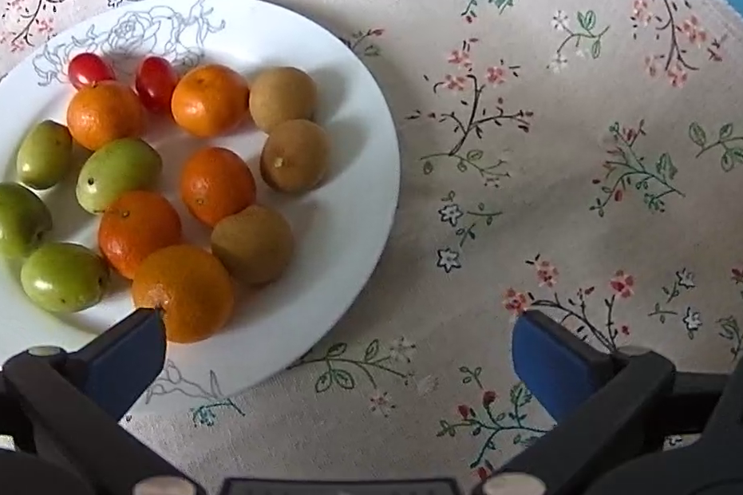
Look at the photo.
Query: Which direction, left or right, would you tug the dark red tomato seen at (157, 78) to get it nearer the middle of the image?
Result: right
Query: Treating the picture as a map oriented with south at the top, which is further south: the dull yellow-brown fruit seen at (295, 154) or the dark red tomato seen at (157, 78)?
Result: the dark red tomato
Query: When swapping the dull yellow-brown fruit seen at (295, 154) and the dark red tomato seen at (157, 78), which object travels toward the left of the frame: the dark red tomato seen at (157, 78) or the dull yellow-brown fruit seen at (295, 154)?
Result: the dull yellow-brown fruit
